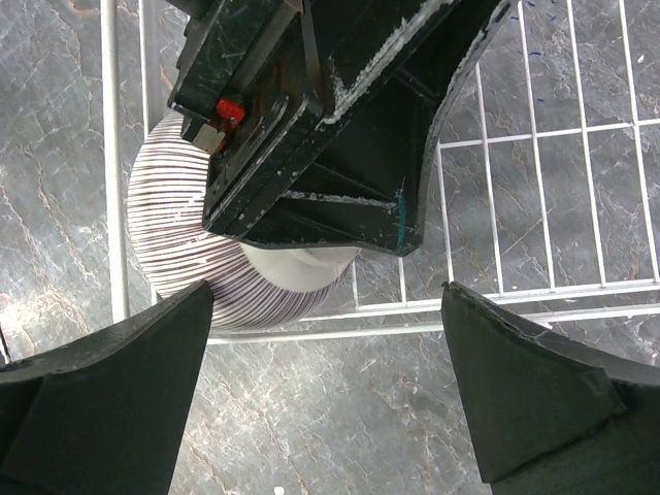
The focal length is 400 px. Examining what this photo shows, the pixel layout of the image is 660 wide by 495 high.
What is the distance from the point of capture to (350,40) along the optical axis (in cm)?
8.3

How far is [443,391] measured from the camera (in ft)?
0.842

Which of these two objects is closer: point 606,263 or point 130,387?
point 130,387

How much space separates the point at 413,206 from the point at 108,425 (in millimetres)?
103

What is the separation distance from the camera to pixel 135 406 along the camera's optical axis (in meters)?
0.092

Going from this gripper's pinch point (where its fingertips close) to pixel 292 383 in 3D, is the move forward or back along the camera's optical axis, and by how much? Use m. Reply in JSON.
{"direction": "forward", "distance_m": 0.116}

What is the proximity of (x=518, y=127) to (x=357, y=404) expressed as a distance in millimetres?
209

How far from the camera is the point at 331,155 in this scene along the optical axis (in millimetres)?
111

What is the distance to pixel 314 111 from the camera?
0.080 meters

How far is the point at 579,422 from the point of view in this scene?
6.8 cm

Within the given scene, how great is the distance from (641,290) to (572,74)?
0.470 ft

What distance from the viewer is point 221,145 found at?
11.7 cm

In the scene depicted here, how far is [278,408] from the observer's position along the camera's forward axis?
265 mm

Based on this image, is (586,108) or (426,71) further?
(586,108)

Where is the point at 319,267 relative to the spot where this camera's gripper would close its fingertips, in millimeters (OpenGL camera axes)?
(-2, 10, 0)

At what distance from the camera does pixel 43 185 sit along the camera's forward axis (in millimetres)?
290

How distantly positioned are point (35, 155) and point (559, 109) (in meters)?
0.368

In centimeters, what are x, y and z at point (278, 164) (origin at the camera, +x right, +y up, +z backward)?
(-1.1, 1.9, -9.0)

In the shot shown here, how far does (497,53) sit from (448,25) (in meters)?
0.224

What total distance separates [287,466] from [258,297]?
16.8cm

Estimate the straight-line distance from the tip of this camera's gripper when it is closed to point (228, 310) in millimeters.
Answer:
37

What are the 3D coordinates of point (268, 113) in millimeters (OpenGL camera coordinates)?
(-14, 31, -94)

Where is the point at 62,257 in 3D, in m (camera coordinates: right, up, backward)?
(-0.192, -0.006, -0.286)

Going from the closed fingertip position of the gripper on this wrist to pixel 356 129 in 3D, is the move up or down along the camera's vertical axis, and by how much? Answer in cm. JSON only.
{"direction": "up", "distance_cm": 4.8}

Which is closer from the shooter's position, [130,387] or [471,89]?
[130,387]
